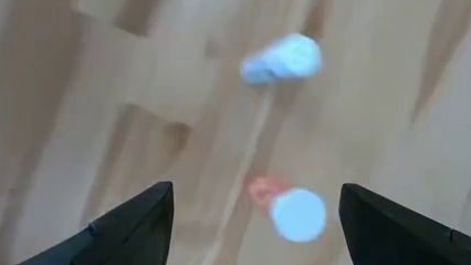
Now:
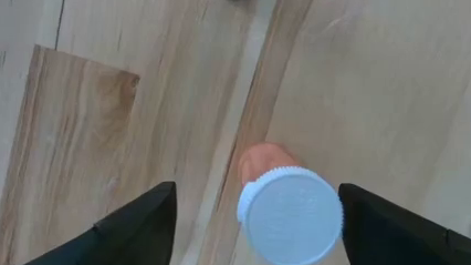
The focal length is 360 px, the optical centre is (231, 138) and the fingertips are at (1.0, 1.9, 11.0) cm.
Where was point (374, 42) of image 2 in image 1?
[332, 118]
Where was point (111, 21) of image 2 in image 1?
[176, 92]
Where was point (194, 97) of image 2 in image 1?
[225, 142]
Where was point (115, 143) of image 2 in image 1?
[171, 170]
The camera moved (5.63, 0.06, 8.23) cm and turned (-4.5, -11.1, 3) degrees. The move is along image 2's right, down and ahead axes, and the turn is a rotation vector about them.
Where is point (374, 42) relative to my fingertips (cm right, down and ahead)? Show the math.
Match in image 1: (332, 118)
Lens distortion: small
Corrected for the turn = (332, 118) rotated by (4.5, 11.1, -3) degrees = (412, 79)
Shift in x = 412 - 374 = 38 px
Pixels from centre = 412 - 231 = 181 px
Depth = (focal length * move right - pixels from centre * move ahead) / shift = (360 * 5.63 - 181 * 8.23) / 38 = (2026.8 - 1489.63) / 38 = 537.17 / 38 = 14.1 cm
Right of the camera = (x - centre x) * depth / focal length = (374 - 231) * 14.1 / 360 = 5.6 cm
Down from the camera = (y - centre y) * depth / focal length = (42 - 138) * 14.1 / 360 = -3.8 cm
Offset = (right, down, depth) - fingertips = (5.6, -3.8, 14.1) - (1.0, 1.9, 11.0) = (4.6, -5.7, 3.1) cm
Between the fingers? no
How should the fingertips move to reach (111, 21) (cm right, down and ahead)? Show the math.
Match in image 1: (176, 92)
Lens distortion: small
Corrected for the turn = (176, 92) rotated by (4.5, 11.1, -3) degrees = (243, 65)
Shift in x = 243 - 111 = 132 px
Pixels from centre = 243 - 231 = 12 px
Depth = (focal length * move right - pixels from centre * move ahead) / shift = (360 * 5.63 - 12 * 8.23) / 132 = (2026.8 - 98.76) / 132 = 1928.04 / 132 = 14.6 cm
Right of the camera = (x - centre x) * depth / focal length = (111 - 231) * 14.6 / 360 = -4.9 cm
Down from the camera = (y - centre y) * depth / focal length = (21 - 138) * 14.6 / 360 = -4.7 cm
Offset = (right, down, depth) - fingertips = (-4.9, -4.7, 14.6) - (1.0, 1.9, 11.0) = (-5.9, -6.6, 3.6) cm
Between the fingers? no
